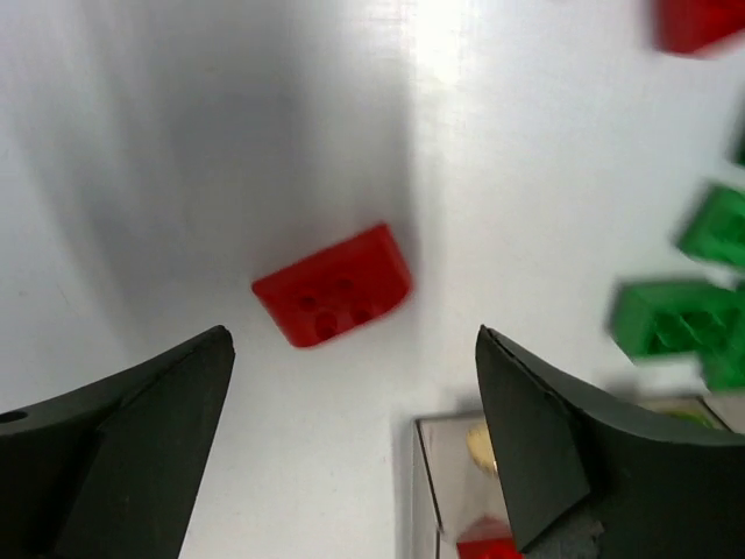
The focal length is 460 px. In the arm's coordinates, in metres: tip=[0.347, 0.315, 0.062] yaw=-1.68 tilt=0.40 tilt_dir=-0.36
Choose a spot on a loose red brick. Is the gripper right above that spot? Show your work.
Loose red brick: pixel (334, 285)
Where the gripper would land: (347, 286)
Offset right in the picture ≈ -0.005 m
Offset up in the picture ≈ 0.000 m
Picture right, in the arm's axes = (cos(yaw), sin(yaw)) = (cos(-1.68), sin(-1.68)) = (-0.109, -0.994)
Picture up, in the arm's axes = (-sin(yaw), cos(yaw)) = (0.994, -0.109)
Move = offset right × picture right + offset up × picture up = -0.005 × (-0.109, -0.994) + 0.000 × (0.994, -0.109) = (0.001, 0.005) m
New position = tip + move = (0.347, 0.315) + (0.001, 0.005) = (0.348, 0.320) m
Distance to move = √(0.001² + 0.005²) = 0.005 m
Lined up (within 0.02 m)? 0.005 < 0.02, so yes
